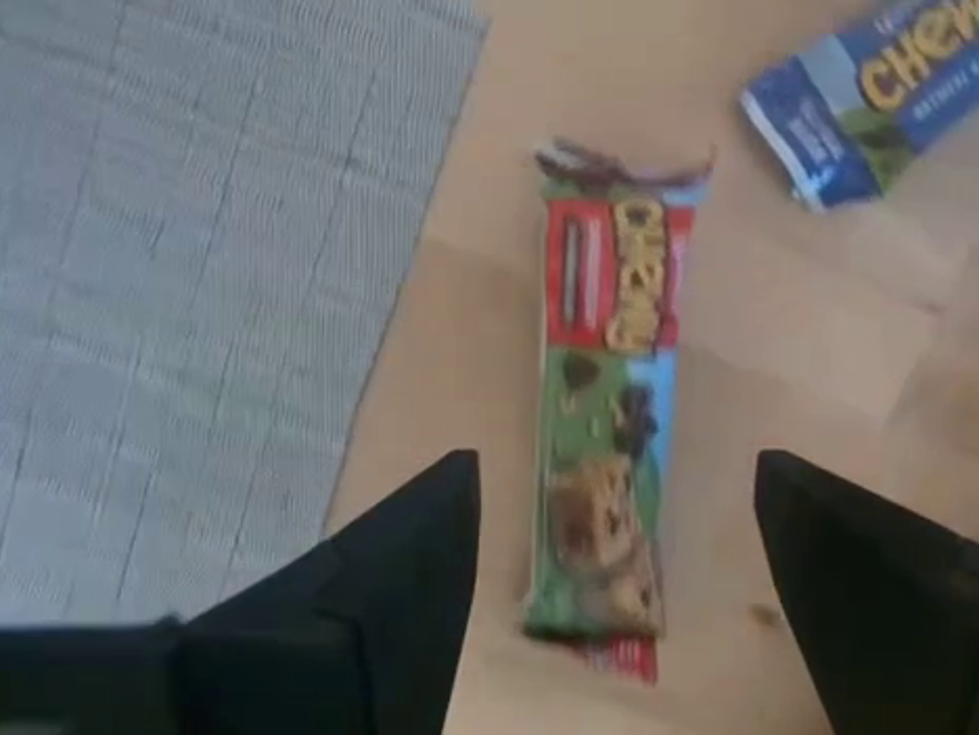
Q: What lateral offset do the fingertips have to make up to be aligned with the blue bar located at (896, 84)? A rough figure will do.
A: Roughly 60 mm to the right for the blue bar located at (896, 84).
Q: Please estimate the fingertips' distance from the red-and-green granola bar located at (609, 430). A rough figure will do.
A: Distance is 36 mm.
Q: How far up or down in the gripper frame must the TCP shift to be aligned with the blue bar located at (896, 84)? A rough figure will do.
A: A correction of 63 mm up.
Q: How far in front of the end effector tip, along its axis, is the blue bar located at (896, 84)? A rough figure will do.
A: 53 mm in the pointing direction.
